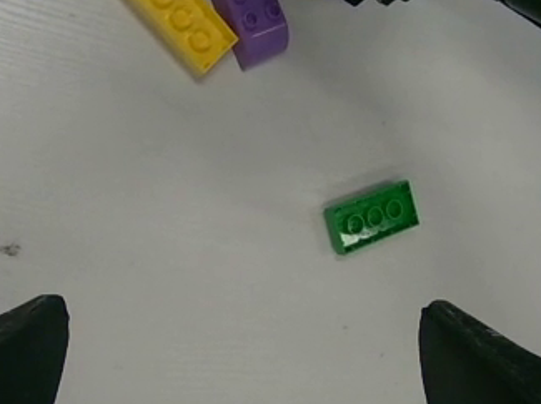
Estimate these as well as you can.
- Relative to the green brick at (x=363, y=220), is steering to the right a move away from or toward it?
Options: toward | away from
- toward
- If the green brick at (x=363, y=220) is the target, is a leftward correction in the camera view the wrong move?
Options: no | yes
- yes
